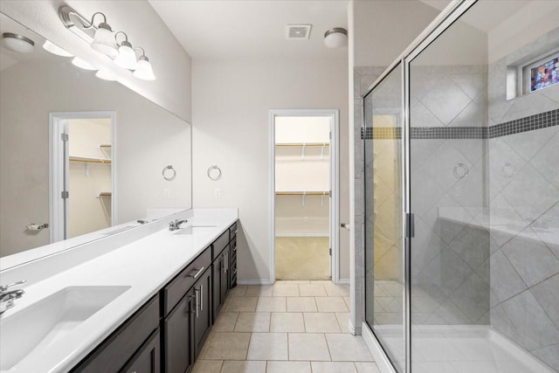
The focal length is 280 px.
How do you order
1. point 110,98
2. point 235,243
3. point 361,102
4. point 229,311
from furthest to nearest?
point 235,243 → point 229,311 → point 361,102 → point 110,98

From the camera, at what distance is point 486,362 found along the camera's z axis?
1.17 m

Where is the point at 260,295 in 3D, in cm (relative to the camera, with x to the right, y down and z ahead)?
(-21, 119, 311)

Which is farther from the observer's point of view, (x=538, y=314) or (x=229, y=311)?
(x=229, y=311)

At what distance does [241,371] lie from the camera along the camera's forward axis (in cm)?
188

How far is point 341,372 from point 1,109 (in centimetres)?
230

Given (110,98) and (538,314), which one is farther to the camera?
(110,98)

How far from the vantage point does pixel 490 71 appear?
48.4 inches

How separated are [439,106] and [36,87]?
74.8 inches

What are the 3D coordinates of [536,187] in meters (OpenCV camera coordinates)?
(0.92, 0.00, 1.02)

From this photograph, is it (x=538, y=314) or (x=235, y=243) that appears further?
(x=235, y=243)

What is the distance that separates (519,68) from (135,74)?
87.9 inches

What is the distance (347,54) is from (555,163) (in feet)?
9.12

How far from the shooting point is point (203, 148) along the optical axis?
342cm

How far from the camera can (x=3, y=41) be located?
1174 millimetres

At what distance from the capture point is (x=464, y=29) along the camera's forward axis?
1.21 metres

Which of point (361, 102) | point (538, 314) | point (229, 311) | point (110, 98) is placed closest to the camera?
point (538, 314)

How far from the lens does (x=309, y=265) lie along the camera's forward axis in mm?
4121

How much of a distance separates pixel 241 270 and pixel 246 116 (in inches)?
73.1

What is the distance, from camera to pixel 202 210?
3.40 meters

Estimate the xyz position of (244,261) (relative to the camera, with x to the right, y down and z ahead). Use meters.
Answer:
(-0.42, 0.91, 3.45)

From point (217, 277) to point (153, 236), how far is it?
2.13 feet

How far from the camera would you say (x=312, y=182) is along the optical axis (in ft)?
19.5
